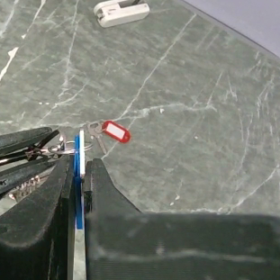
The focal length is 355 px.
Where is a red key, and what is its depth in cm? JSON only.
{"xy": [113, 130], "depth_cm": 55.4}
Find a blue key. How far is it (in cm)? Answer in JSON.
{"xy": [77, 169], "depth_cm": 12.8}
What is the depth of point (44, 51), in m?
0.567
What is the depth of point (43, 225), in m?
0.077
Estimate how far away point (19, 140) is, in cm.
15.7
